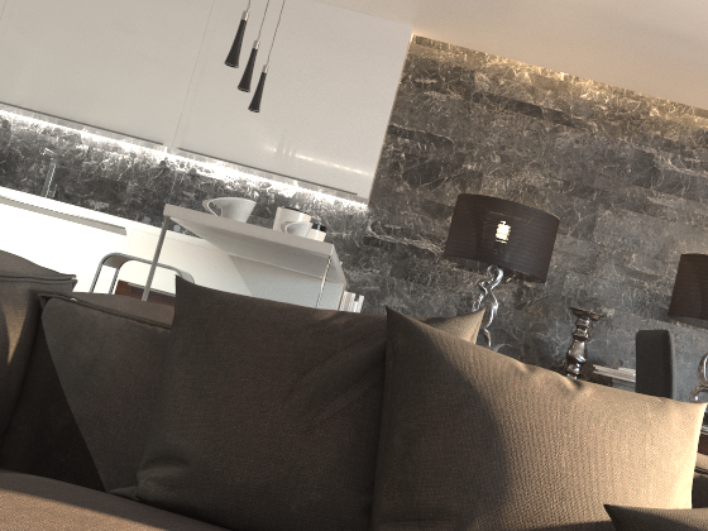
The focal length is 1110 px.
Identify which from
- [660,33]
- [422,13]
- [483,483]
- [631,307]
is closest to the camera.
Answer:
[483,483]

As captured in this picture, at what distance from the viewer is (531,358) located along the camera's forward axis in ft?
21.4

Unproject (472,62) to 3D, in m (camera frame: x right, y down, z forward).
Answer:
(0.72, -1.23, 6.63)

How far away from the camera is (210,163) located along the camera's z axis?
6517 mm

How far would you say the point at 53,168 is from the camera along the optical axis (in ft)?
21.0

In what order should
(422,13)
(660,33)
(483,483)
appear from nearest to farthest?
1. (483,483)
2. (660,33)
3. (422,13)

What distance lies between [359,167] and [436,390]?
482cm

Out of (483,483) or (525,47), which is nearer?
(483,483)

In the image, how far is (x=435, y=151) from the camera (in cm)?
660

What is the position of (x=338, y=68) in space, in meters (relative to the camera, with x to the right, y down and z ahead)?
(-0.09, -1.12, 6.28)

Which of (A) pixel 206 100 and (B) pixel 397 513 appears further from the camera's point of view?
(A) pixel 206 100

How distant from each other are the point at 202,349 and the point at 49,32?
515 cm

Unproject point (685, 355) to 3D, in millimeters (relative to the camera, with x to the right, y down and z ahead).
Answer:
(1948, 530, 6506)

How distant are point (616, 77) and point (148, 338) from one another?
4.98m

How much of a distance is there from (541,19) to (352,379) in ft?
14.3

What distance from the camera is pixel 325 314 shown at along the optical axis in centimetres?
166

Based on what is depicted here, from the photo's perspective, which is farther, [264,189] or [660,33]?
[264,189]

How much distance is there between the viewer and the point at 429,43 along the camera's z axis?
6.64 metres

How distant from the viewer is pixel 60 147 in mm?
6600

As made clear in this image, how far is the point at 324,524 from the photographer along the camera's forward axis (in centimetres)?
147

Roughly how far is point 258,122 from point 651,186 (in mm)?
2365

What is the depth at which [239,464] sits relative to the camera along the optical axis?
4.90ft

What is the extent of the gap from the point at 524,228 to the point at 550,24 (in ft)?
3.59
